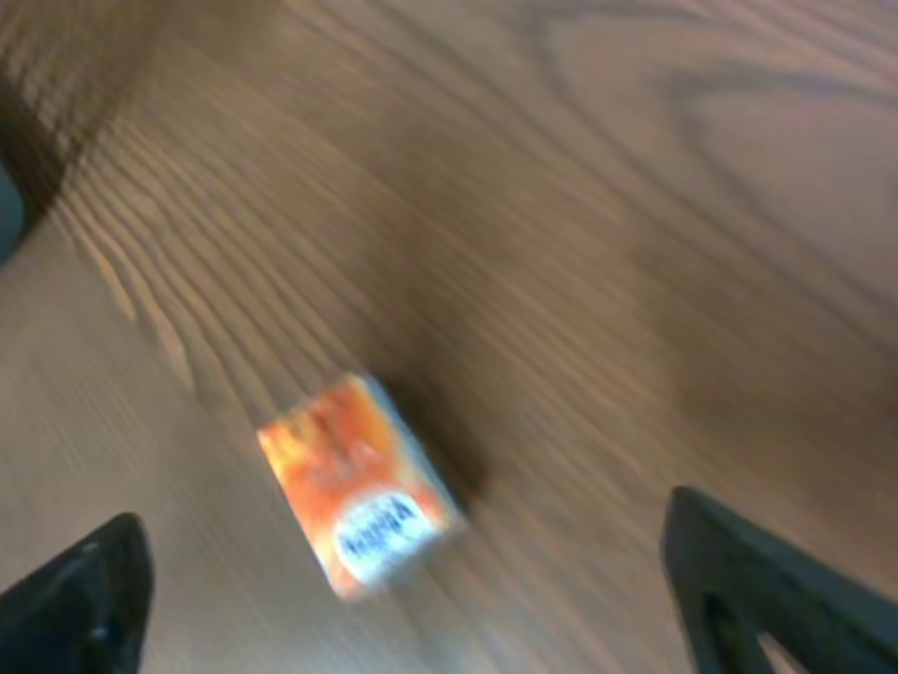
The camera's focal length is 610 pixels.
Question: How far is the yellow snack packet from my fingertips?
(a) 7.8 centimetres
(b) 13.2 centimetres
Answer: (b) 13.2 centimetres

